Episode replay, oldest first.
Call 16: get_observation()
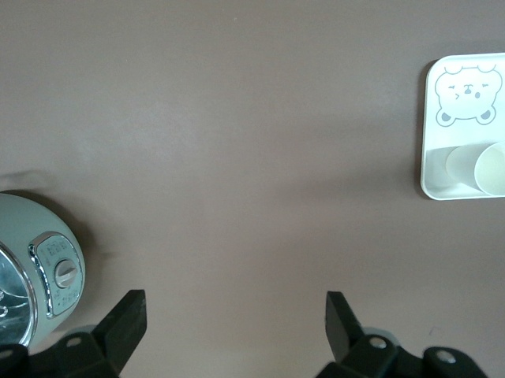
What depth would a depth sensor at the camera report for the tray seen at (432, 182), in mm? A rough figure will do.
roughly 496 mm
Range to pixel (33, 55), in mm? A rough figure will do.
roughly 462 mm
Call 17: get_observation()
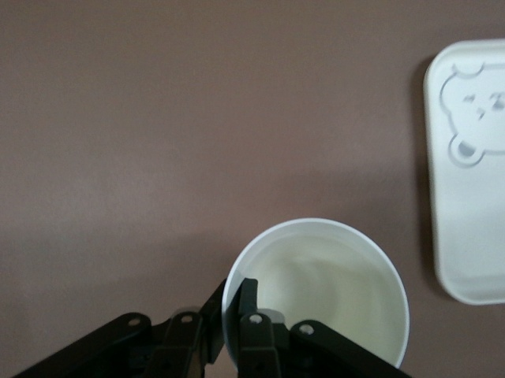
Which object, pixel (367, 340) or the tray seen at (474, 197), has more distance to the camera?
the tray seen at (474, 197)
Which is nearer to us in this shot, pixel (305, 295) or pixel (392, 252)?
pixel (305, 295)
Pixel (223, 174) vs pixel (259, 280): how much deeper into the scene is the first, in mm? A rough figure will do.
roughly 58 mm
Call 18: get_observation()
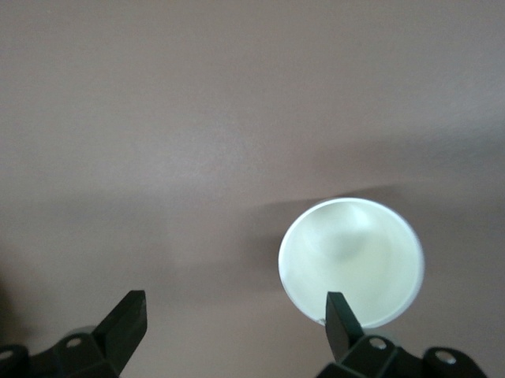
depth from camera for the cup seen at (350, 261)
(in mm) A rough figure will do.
roughly 242 mm
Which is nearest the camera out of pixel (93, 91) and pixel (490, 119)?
pixel (490, 119)
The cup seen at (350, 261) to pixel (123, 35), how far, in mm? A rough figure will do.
roughly 274 mm
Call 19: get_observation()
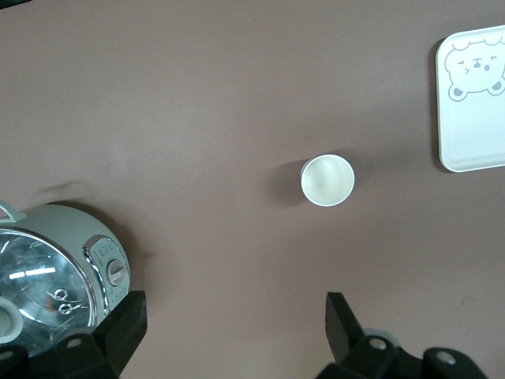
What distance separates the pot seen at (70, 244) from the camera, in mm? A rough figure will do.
roughly 435 mm
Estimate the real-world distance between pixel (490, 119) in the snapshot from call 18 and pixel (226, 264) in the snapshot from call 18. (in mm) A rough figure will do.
roughly 239 mm
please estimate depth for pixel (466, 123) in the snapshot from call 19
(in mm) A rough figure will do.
roughly 508 mm
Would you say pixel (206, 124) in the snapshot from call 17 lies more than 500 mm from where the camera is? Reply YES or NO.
NO
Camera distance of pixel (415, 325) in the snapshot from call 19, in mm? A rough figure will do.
roughly 580 mm
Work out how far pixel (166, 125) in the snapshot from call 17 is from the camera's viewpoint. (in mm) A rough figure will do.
roughly 264 mm
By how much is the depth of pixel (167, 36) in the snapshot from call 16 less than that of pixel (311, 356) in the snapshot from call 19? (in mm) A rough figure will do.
138 mm
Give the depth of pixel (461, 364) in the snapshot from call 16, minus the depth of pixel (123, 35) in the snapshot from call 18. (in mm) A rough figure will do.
-177 mm
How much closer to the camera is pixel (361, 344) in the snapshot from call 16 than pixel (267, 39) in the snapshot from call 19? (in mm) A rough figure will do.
383 mm
